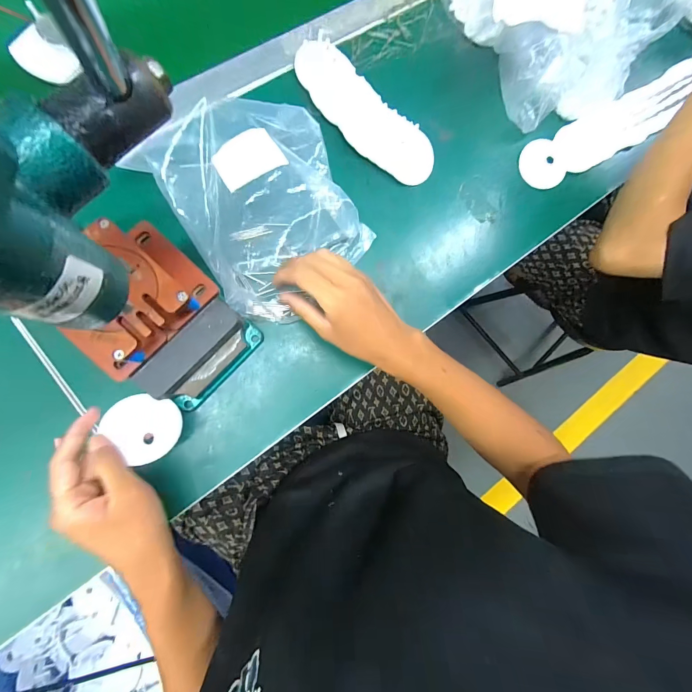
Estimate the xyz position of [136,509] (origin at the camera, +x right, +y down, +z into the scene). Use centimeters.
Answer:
(-17.2, 13.4, 27.1)

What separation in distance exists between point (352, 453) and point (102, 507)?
283mm

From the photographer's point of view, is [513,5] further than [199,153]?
Yes

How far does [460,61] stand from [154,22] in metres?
0.434

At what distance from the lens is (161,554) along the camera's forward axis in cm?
28.1

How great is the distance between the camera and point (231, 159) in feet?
0.932

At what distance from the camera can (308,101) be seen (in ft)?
1.250

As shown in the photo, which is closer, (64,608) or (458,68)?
(458,68)

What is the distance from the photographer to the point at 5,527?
32.6cm

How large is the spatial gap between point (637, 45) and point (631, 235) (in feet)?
0.827

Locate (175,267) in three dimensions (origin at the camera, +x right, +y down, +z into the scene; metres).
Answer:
(-0.145, -0.066, 0.280)

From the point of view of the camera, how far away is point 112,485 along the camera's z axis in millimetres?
268

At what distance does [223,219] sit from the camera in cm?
33.1

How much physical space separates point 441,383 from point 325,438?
0.778 ft

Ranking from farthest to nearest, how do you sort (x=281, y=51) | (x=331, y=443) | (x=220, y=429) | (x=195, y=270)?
(x=331, y=443), (x=281, y=51), (x=220, y=429), (x=195, y=270)

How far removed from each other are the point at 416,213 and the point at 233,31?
0.447 meters

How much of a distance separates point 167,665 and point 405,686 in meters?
0.223

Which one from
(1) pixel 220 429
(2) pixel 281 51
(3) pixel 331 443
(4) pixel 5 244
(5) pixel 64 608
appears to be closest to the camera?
(4) pixel 5 244

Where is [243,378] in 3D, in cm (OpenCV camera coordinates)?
(-10.9, 3.5, 35.2)

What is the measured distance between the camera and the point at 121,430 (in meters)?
0.294

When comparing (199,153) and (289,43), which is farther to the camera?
(289,43)

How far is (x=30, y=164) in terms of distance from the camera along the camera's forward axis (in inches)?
4.77

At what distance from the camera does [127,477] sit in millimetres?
277
